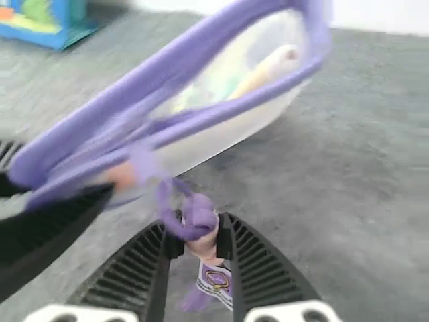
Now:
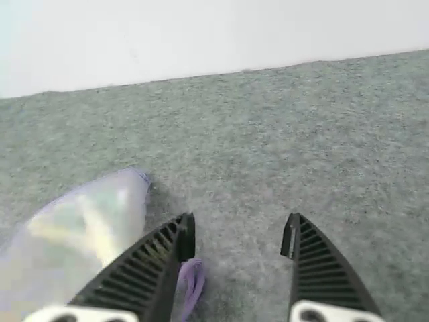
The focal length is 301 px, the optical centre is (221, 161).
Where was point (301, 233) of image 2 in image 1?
on the gripper
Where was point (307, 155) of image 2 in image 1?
out of view
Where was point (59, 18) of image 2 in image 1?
out of view
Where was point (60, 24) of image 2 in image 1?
out of view
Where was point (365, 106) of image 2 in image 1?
out of view
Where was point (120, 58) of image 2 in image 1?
out of view
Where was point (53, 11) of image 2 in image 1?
out of view
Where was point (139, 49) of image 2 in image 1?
out of view
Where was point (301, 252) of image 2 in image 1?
on the gripper
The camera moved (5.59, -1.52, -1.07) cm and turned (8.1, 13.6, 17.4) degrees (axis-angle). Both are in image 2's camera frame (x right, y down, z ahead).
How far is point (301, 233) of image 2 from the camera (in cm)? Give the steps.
Same point in image 1: it moves with the camera, so can't triangulate
Estimated depth ~ 10.8 cm
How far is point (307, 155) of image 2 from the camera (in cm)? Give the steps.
Same point in image 1: out of view, so can't triangulate
Estimated depth ~ 31.6 cm
